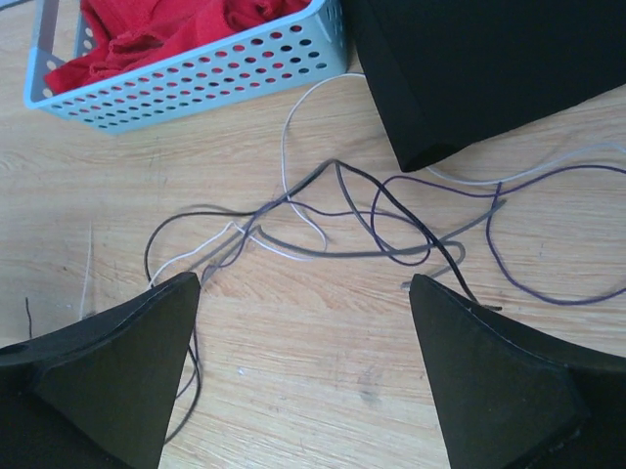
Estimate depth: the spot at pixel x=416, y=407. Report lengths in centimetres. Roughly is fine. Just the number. 25
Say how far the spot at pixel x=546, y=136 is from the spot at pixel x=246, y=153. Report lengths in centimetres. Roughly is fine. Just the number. 23
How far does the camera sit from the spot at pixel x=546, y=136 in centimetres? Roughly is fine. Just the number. 25
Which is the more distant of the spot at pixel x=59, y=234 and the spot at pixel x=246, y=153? spot at pixel x=59, y=234
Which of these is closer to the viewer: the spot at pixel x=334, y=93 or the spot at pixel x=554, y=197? spot at pixel x=554, y=197
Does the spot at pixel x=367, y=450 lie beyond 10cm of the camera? Yep
